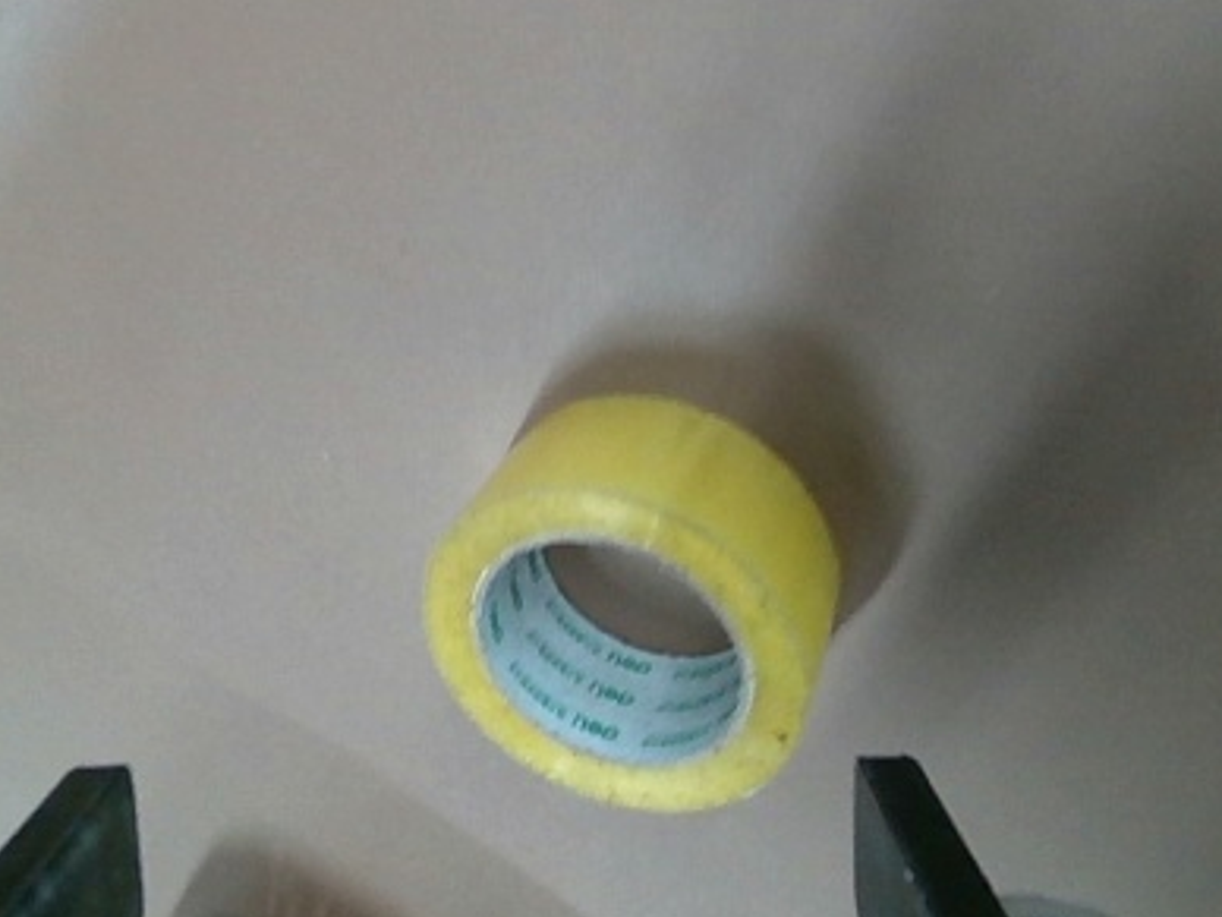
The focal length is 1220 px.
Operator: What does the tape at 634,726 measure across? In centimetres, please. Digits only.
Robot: 10.2
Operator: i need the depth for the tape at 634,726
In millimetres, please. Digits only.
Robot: 355
